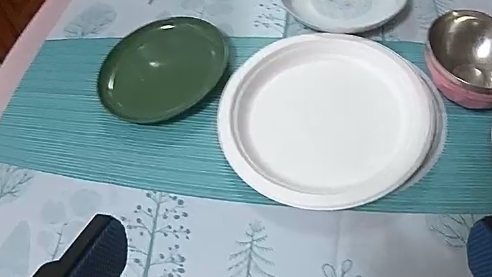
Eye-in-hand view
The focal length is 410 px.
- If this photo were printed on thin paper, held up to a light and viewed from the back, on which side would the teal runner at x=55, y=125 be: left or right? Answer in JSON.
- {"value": "right"}
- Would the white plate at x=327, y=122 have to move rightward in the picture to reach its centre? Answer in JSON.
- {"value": "no"}
